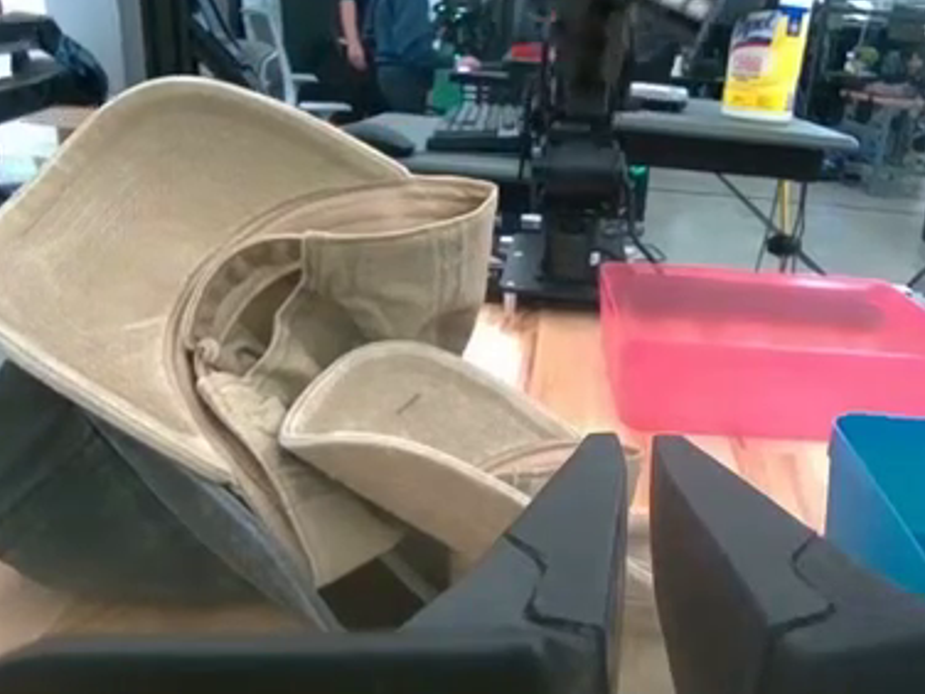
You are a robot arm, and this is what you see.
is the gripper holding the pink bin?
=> No, the pink bin is sitting on the table.
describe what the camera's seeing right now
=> Tan caps are piled on a wooden table in front of the gripper, with pink and blue plastic bins to the right and a workspace behind.
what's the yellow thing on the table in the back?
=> A canister of wipes
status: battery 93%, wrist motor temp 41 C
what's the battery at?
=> The battery is at 93%.
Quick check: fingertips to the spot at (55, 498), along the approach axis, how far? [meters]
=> 0.177m
